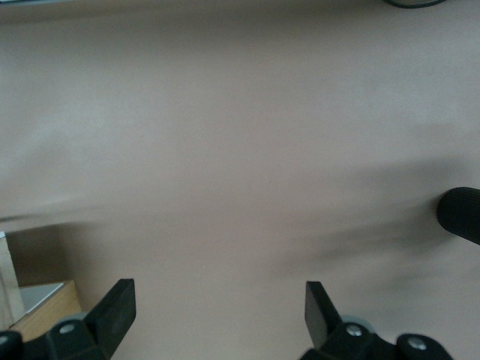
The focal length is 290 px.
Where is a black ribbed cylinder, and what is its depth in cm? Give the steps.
Location: (459, 205)
Opposite edges: (458, 187), (458, 235)
Size in pixels = 235 - 187 = 48 px
True size ≈ 9.2 cm
Depth = focal length * true size / size in pixels = 290 * 9.2 / 48 = 55.6 cm
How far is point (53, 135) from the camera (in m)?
0.555
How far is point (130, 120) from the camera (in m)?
0.552
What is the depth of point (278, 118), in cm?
55.3
